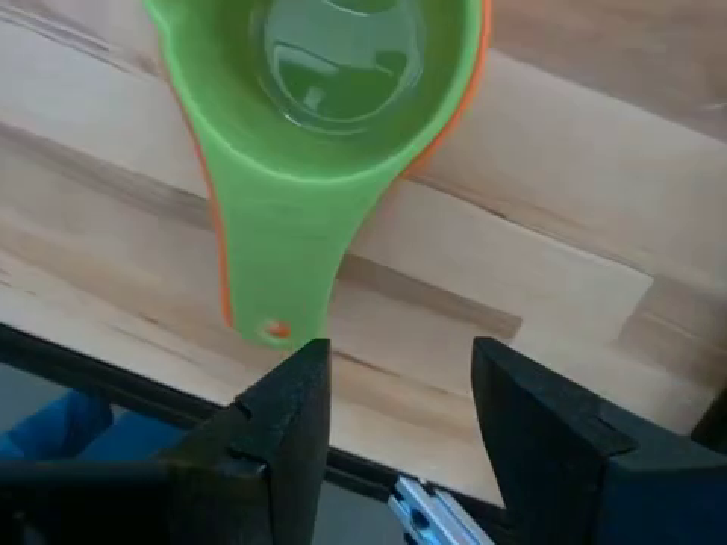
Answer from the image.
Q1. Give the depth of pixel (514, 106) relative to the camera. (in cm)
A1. 17.5 centimetres.

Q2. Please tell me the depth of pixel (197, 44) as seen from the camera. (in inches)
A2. 5.3 inches.

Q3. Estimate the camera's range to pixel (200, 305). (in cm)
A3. 21.6 centimetres.

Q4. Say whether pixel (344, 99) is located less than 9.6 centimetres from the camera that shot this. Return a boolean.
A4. False

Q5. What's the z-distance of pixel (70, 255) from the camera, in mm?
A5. 214 millimetres.

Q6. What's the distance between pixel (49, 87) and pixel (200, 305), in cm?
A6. 10.4 centimetres.

